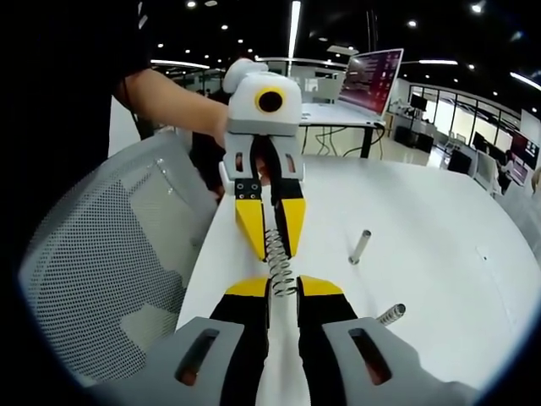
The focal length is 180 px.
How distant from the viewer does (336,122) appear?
40.3 centimetres

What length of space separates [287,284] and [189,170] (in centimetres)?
26.2

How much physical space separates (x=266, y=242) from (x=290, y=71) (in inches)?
232.22

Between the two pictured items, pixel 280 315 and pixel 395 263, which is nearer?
pixel 280 315

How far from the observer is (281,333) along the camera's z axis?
0.15 metres

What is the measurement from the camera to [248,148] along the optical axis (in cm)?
17.3

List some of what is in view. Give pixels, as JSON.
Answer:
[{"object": "mesh chair", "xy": [111, 245]}]

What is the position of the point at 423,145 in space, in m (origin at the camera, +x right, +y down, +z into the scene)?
(3.935, -1.437, 3.528)

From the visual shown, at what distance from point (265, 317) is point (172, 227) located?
0.22 m

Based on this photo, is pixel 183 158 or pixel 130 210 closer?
pixel 130 210

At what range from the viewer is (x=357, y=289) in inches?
7.59

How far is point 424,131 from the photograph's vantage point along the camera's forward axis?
11.341 feet

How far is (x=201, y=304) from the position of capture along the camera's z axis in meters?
0.17

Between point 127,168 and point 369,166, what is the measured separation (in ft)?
2.01

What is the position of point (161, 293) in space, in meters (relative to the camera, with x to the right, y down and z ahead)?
(-0.147, 0.120, 0.168)

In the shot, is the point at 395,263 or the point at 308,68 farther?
the point at 308,68

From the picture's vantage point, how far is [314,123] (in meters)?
0.40

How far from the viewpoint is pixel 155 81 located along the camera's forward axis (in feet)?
0.70
